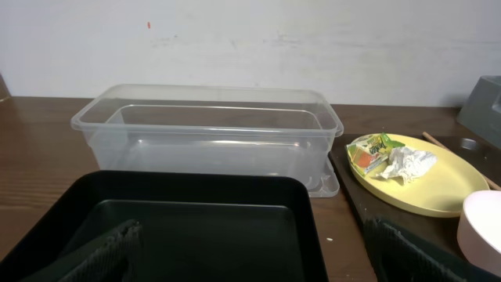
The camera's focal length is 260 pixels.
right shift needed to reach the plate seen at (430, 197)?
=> yes
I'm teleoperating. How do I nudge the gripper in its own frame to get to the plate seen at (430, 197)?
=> right: 0.246 m, down: 0.148 m and forward: 0.207 m
